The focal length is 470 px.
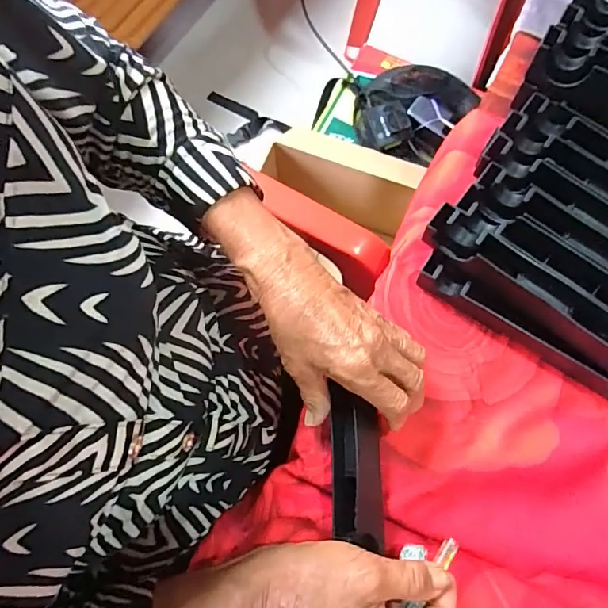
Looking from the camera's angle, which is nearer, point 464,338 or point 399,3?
point 464,338

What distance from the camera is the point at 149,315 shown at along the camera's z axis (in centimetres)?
25.2

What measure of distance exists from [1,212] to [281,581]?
0.231m

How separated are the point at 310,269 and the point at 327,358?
5.9 cm

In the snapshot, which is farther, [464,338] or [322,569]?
[464,338]

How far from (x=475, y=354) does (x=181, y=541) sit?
27.3 cm

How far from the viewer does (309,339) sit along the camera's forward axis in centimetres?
28.8

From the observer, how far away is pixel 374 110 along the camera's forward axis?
90.2cm

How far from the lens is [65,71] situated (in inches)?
10.09

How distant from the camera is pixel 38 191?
0.683 ft

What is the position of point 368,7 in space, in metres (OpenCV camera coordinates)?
(0.147, -0.659, 1.093)

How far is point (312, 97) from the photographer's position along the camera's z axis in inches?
43.93

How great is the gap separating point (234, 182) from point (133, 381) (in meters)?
0.140

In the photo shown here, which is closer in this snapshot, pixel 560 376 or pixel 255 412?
pixel 560 376

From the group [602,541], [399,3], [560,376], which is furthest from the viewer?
[399,3]

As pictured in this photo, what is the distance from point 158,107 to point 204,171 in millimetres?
51

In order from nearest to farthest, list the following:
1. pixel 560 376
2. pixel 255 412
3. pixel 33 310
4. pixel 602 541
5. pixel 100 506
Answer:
1. pixel 33 310
2. pixel 100 506
3. pixel 602 541
4. pixel 560 376
5. pixel 255 412

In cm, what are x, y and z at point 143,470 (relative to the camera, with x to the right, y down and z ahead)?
(-9.7, 10.2, 28.8)

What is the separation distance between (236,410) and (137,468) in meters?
0.099

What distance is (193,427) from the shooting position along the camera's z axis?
1.026 feet

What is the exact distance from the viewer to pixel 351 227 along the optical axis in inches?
17.29

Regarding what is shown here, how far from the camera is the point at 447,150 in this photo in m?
0.430

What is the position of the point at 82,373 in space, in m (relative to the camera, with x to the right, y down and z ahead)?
(-0.099, 0.032, 0.217)
